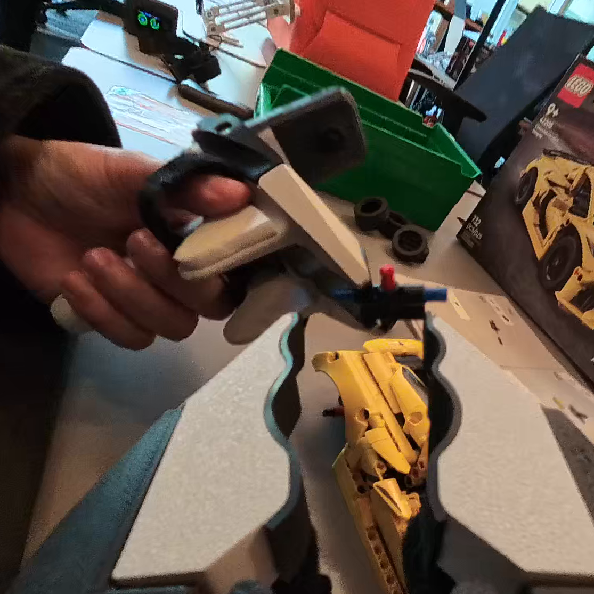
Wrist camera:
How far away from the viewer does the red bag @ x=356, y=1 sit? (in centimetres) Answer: 98.2
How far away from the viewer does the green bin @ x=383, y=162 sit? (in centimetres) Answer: 57.8
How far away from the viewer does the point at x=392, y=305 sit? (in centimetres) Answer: 14.2
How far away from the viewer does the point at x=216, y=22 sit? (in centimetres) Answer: 101.0
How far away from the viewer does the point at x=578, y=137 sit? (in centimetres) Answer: 50.3
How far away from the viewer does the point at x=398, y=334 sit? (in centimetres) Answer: 39.8
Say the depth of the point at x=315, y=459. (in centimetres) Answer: 25.8
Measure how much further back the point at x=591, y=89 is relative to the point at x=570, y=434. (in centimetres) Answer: 42.6
